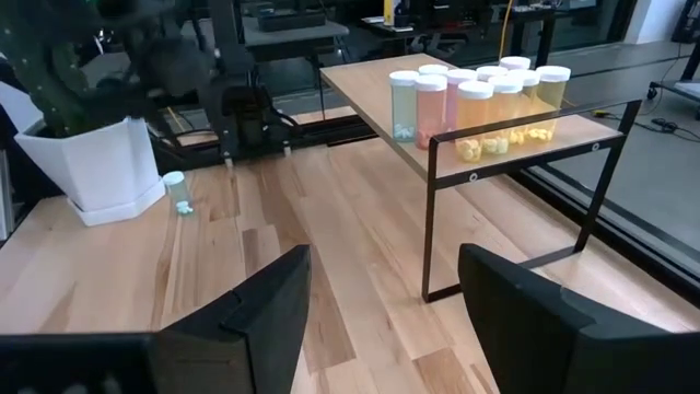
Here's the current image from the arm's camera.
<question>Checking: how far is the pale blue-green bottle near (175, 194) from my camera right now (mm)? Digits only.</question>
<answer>499</answer>
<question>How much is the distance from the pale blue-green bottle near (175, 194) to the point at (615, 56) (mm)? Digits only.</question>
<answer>5118</answer>
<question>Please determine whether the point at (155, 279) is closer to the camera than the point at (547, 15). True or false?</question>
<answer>true</answer>
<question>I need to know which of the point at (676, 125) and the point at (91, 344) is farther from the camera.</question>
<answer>point at (676, 125)</answer>
